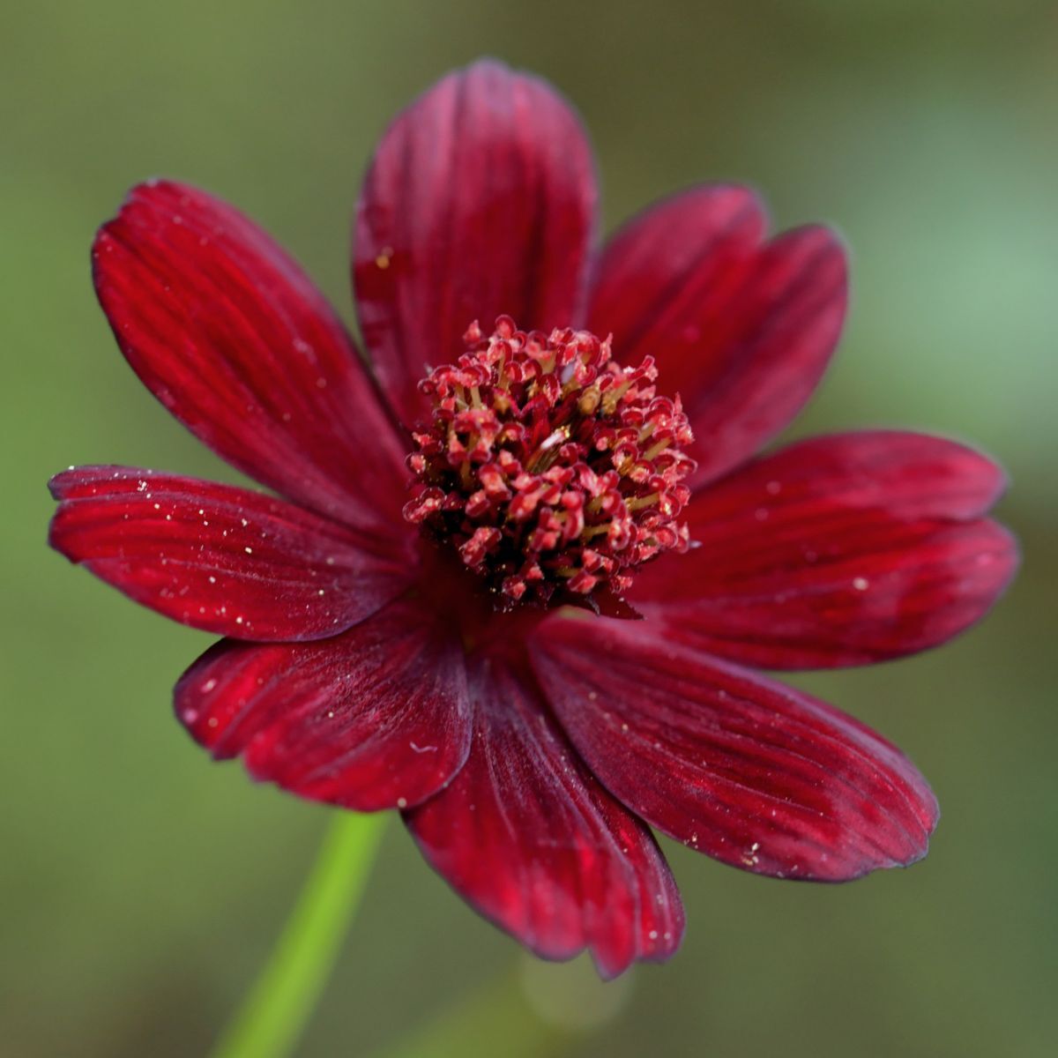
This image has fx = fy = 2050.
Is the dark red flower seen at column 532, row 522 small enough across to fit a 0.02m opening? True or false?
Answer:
False.
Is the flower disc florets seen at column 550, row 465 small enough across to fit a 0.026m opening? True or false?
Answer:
True.
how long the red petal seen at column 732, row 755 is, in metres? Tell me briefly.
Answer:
It's 0.018m long.
